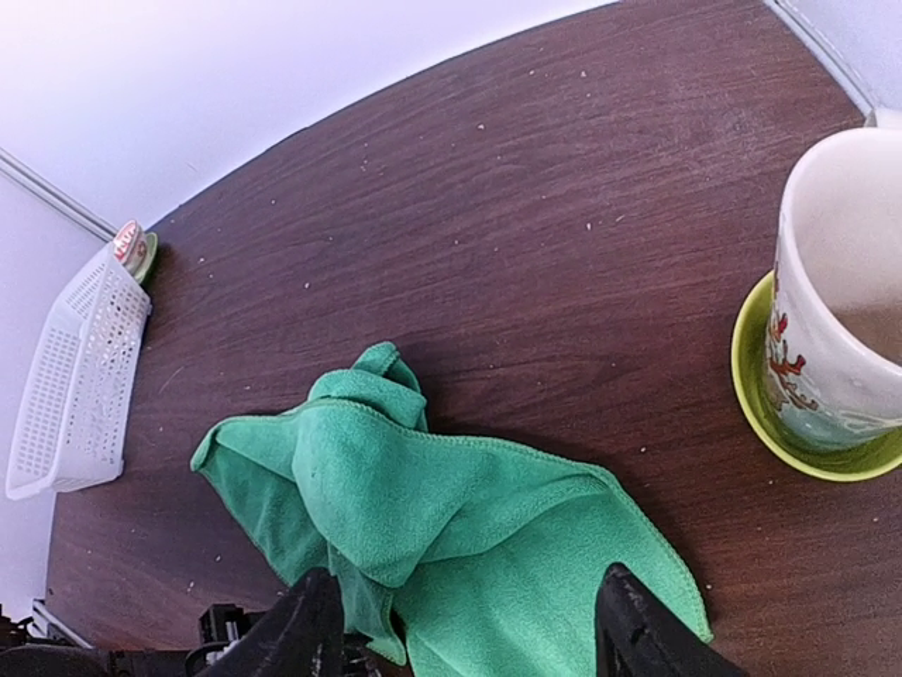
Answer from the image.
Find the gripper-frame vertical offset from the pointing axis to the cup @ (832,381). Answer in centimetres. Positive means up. 2.8
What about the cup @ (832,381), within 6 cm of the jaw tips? no
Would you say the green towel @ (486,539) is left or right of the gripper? right
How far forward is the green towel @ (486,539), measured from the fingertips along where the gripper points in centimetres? 11.6
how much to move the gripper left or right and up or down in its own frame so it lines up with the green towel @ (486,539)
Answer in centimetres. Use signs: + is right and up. [1.4, -11.2]
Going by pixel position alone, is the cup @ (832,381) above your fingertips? yes
